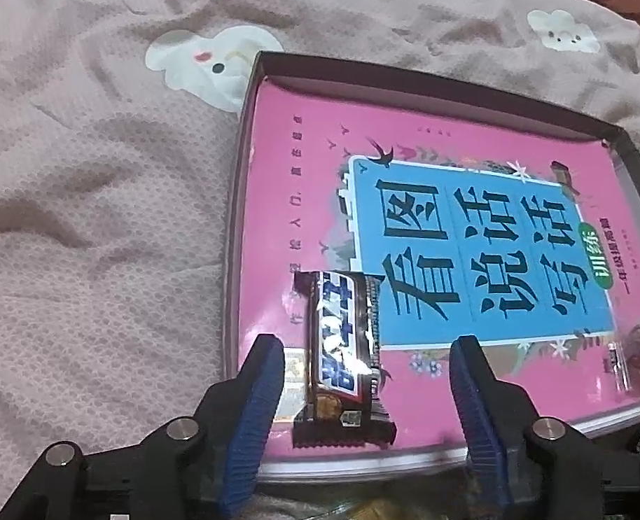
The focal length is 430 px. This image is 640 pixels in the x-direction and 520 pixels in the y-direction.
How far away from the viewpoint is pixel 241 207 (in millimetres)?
206

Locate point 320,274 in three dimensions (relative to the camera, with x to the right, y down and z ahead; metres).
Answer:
(0.000, 0.006, 0.190)

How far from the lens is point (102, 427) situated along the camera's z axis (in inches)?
5.53

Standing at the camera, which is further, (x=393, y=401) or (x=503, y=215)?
(x=503, y=215)

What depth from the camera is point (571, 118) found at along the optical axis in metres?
0.281

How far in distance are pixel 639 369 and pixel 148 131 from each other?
0.306 m

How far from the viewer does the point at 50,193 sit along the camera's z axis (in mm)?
183

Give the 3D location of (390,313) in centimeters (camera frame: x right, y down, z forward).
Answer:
(3.3, 2.6, 20.4)

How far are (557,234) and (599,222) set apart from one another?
0.164ft

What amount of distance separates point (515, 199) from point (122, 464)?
0.843 ft

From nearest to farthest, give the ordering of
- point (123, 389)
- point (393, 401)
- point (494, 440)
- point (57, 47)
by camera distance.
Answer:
1. point (494, 440)
2. point (123, 389)
3. point (393, 401)
4. point (57, 47)

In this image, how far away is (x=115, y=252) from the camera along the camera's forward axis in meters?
0.192

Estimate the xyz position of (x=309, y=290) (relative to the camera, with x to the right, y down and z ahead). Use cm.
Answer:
(-0.5, 1.3, 18.9)

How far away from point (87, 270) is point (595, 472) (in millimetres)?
210

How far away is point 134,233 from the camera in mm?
195

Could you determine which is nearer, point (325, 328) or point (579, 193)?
point (325, 328)

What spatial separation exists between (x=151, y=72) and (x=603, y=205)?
1.080ft

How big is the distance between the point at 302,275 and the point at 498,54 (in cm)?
26.1

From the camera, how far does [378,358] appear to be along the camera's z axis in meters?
0.176

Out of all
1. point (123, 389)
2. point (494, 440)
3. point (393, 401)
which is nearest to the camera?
point (494, 440)

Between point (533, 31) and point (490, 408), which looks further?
point (533, 31)

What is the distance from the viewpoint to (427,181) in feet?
0.815

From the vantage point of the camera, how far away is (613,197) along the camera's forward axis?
276 mm
